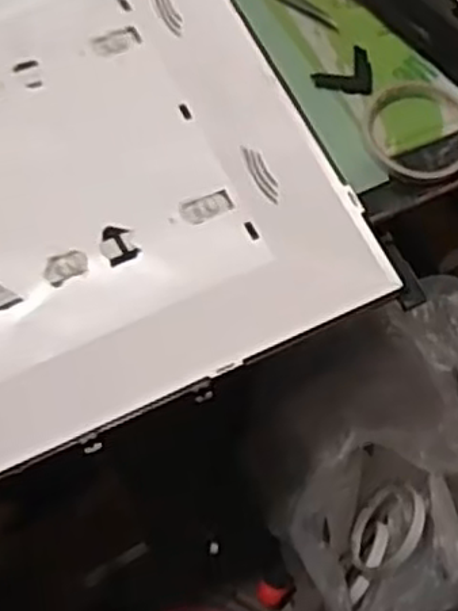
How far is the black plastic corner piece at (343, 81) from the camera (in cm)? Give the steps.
Edge pixels: (310, 75), (373, 75)
Actual span ≈ 5.0 cm
Span in the image = 373 - 310 = 63 px
Focal length ≈ 890 px
Depth = focal length · actual span / span in the image = 890 · 5.0 / 63 = 70.6 cm
